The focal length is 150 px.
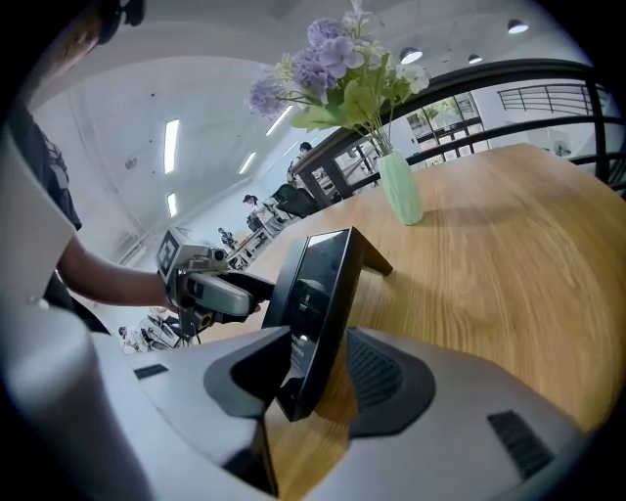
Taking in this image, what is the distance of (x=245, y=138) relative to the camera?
370.9 centimetres

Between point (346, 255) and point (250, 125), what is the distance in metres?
5.402

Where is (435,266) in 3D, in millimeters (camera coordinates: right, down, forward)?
(148, 15, 153)

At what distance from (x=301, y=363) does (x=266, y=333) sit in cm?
5.7

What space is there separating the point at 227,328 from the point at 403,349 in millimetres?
469

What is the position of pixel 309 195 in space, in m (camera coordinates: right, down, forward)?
(-0.068, -0.649, 1.552)

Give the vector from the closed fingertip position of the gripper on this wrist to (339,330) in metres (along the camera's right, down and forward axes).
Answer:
(0.028, 0.012, 0.012)

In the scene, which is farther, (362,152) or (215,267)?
(362,152)

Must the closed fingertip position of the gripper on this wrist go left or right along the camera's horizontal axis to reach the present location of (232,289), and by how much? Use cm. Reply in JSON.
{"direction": "left", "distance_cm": 8.3}

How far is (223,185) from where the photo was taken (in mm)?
4591

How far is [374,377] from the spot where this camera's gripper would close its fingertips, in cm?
5.9

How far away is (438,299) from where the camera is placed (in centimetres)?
12.5

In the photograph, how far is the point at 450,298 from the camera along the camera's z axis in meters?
0.117

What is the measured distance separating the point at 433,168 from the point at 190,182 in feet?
18.032

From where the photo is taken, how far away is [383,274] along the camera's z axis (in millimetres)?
190

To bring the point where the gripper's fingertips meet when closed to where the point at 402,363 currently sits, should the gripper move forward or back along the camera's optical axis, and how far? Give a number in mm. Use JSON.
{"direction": "back", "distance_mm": 55}

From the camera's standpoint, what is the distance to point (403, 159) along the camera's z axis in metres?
0.182

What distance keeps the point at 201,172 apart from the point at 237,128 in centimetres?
169.7

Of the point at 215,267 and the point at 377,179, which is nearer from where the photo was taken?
the point at 215,267

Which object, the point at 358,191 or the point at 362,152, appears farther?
the point at 362,152

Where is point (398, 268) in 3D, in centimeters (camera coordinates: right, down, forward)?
(11.5, 2.0, 19.0)

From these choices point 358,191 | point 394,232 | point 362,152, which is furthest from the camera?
point 362,152

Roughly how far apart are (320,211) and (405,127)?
580.3cm

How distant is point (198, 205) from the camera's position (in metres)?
4.045

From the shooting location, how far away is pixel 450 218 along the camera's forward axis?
0.608ft

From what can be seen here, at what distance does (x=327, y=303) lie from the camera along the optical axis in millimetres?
121

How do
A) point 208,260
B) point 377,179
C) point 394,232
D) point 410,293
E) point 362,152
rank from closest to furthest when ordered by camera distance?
point 410,293
point 208,260
point 394,232
point 377,179
point 362,152
